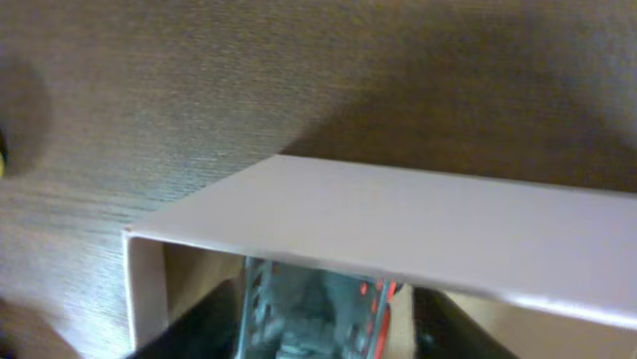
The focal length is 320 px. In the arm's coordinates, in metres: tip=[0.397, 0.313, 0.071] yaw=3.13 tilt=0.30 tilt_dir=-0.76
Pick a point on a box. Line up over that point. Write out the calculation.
Box: at (528, 244)
Spot straight below the gripper: (314, 297)
Offset right in the image ≈ 0.055 m
Offset up in the image ≈ 0.022 m
Image right, in the arm's axes = (cos(yaw), sin(yaw)) = (cos(3.13), sin(3.13)) = (-1.000, 0.012)
Image up, in the arm's axes = (-sin(yaw), cos(yaw)) = (-0.012, -1.000)
Move = offset right × image right + offset up × image up = 0.055 × (-1.000, 0.012) + 0.022 × (-0.012, -1.000) = (-0.055, -0.021) m
New position = tip + move = (0.397, 0.313) + (-0.055, -0.021) = (0.342, 0.292) m
Length of the move = √((-0.055)² + (-0.021)²) = 0.059 m
Lined up before moving (within 0.02 m)? 0.059 ≥ 0.02, so no
